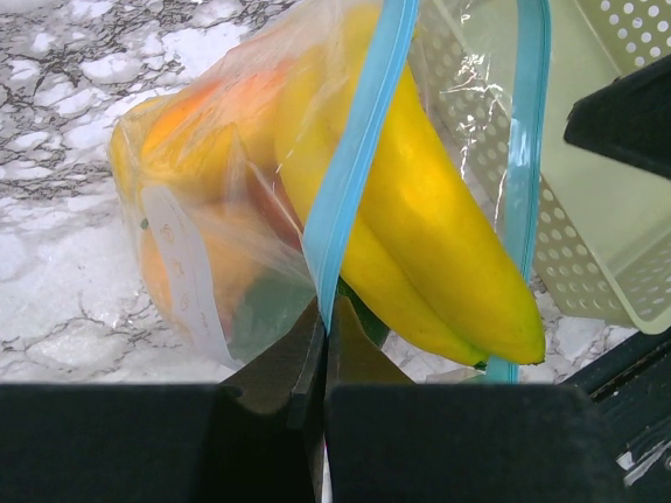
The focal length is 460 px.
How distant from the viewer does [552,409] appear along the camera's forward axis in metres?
0.032

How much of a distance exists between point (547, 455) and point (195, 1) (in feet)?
1.315

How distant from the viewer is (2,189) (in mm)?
310

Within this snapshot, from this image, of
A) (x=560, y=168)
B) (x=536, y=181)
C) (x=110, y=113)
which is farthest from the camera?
(x=560, y=168)

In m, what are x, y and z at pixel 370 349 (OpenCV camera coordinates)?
(0.007, 0.021, 0.096)

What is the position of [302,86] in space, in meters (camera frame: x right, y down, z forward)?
(-0.012, -0.060, 0.165)

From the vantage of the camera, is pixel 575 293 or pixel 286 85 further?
pixel 575 293

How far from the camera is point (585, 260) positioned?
0.302 metres

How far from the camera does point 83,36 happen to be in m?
0.332

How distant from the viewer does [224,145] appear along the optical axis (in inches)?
7.62

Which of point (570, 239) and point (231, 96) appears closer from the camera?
point (231, 96)

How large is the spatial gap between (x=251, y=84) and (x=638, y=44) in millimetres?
378

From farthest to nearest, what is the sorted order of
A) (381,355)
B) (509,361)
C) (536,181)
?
1. (536,181)
2. (509,361)
3. (381,355)

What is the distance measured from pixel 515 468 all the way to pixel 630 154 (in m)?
0.116

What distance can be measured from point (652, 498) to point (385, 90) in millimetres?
435

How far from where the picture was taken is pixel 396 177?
146 mm

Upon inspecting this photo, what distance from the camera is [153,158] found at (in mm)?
224

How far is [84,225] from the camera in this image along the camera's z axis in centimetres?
31.6

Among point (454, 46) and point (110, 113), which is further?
point (110, 113)

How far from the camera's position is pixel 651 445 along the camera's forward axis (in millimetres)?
377

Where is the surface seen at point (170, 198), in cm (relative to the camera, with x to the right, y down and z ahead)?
(-7.7, -2.5, 21.6)

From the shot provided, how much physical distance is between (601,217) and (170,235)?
1.171ft

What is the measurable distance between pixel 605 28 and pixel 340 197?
1.403 feet
